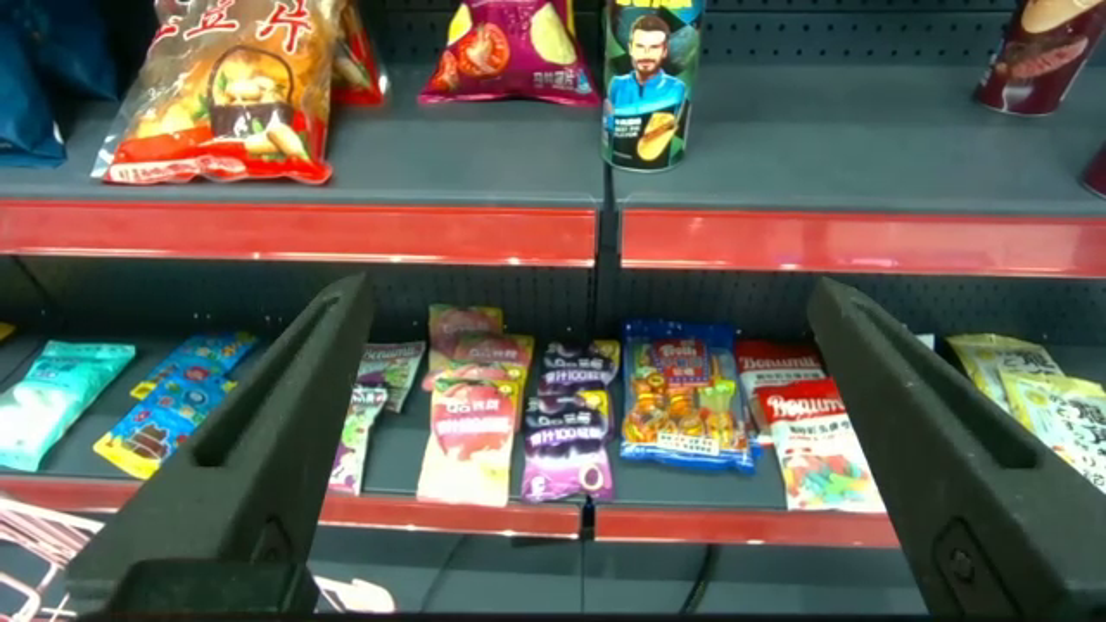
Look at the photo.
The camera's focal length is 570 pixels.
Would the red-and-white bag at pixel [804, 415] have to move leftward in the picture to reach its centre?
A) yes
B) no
A) yes
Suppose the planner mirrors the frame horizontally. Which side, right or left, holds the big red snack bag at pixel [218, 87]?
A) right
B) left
A) right
